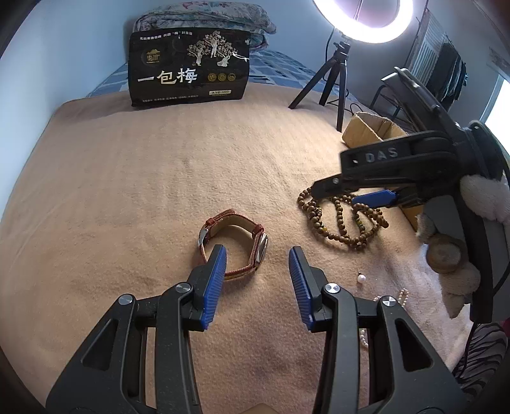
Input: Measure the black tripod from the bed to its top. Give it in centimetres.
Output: Approx. 17.4cm.
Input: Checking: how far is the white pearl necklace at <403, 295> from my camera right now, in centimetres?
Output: Approx. 16.4cm.
